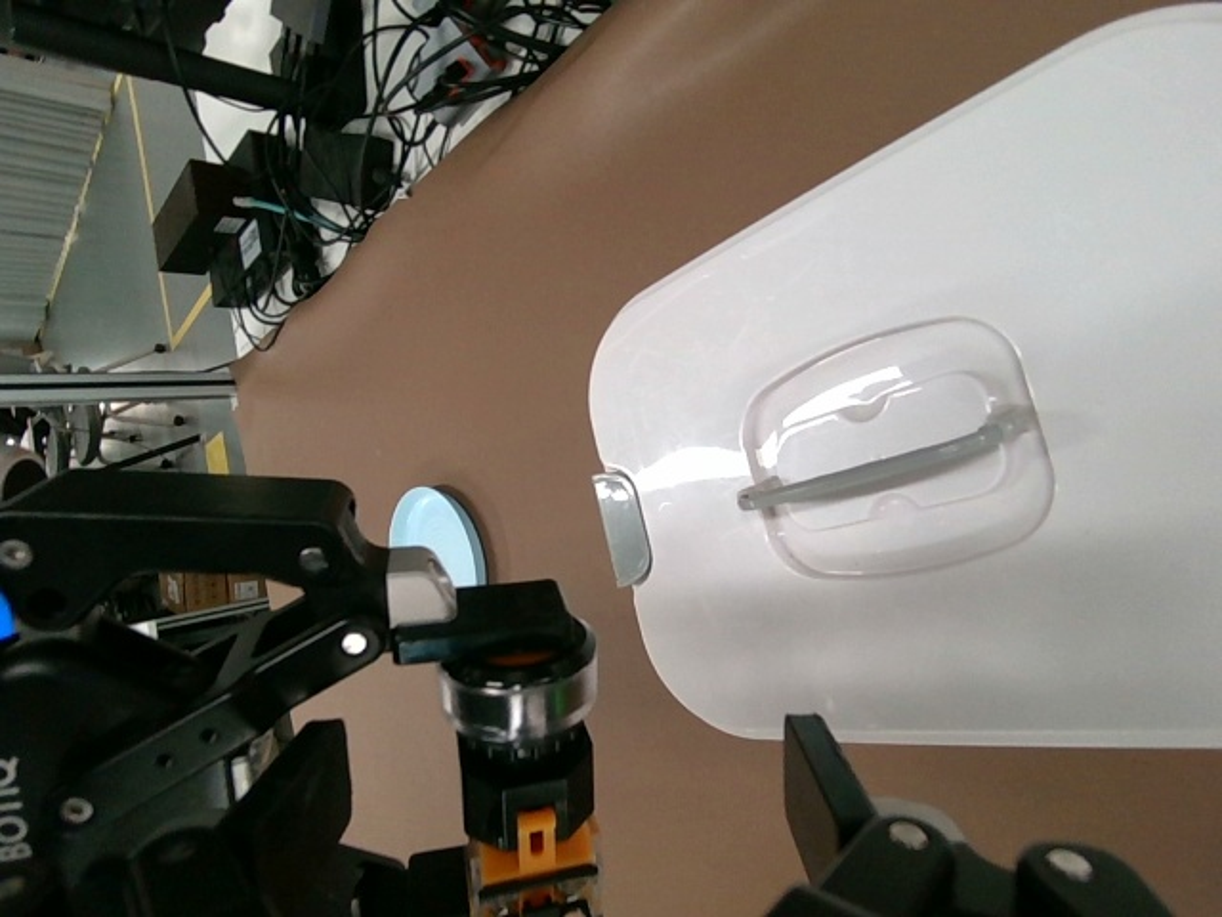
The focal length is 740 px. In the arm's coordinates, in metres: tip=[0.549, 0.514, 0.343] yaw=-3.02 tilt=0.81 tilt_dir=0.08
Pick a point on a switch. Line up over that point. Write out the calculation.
Switch: at (526, 767)
Where the gripper would land: (929, 575)
Offset right in the image ~ -0.012 m
Offset up in the image ~ -0.012 m
Image right, in the arm's axes = (cos(yaw), sin(yaw)) = (cos(-3.02), sin(-3.02)) = (-0.993, -0.121)
Image up, in the arm's axes = (-sin(yaw), cos(yaw)) = (0.121, -0.993)
Move = offset right * image right + offset up * image up = -0.012 * (-0.993, -0.121) + (-0.012) * (0.121, -0.993) = (0.010, 0.013) m
Goal = tip + move = (0.549, 0.514) + (0.010, 0.013) = (0.559, 0.527) m
Length of the move = sqrt(0.010**2 + 0.013**2) = 0.016 m
Already lined up (within 0.02 m)? 0.016 < 0.02, so yes
